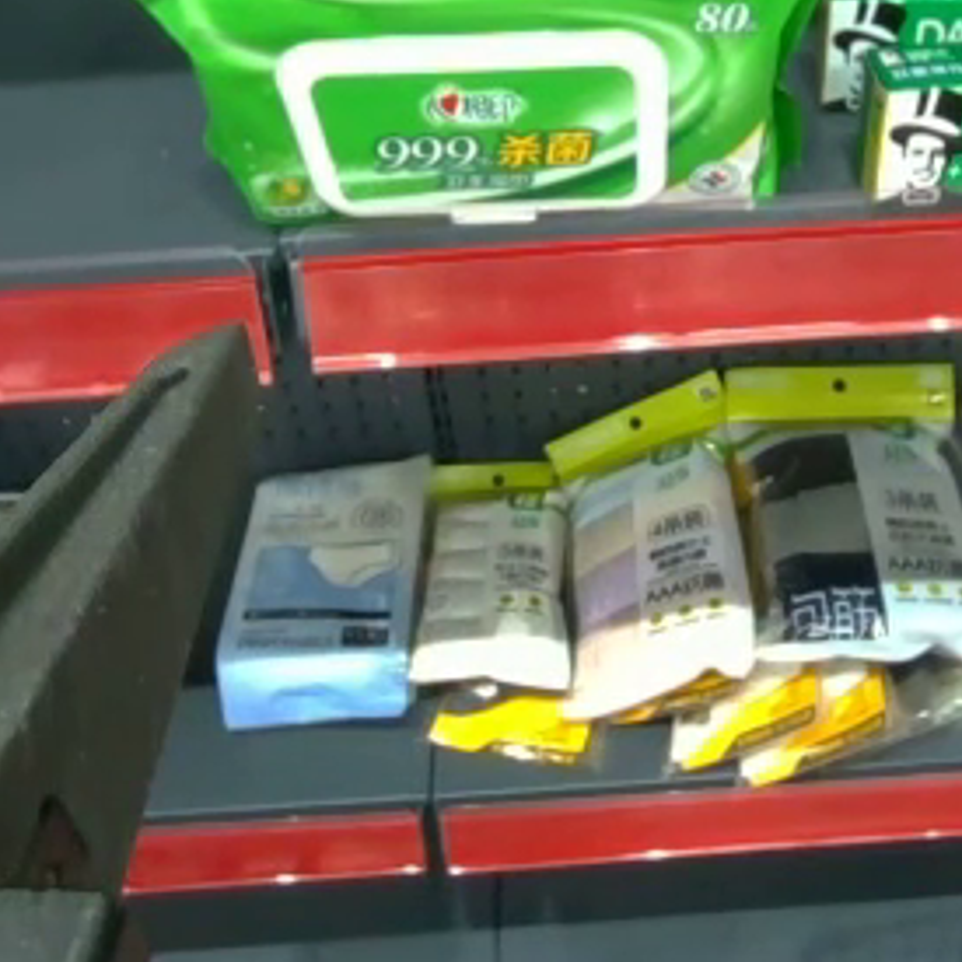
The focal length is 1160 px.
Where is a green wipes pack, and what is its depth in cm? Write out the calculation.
Pixel: (484, 33)
Endpoints: (193, 62), (807, 23)
Size in the image = √((807 - 193)² + (62 - 23)²) = 615 px
Real size ≈ 18.0 cm
Distance = focal length × real size / size in the image = 1160 × 18.0 / 615 = 34.0 cm
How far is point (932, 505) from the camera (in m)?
0.731
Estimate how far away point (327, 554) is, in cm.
77.0
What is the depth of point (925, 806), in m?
0.698
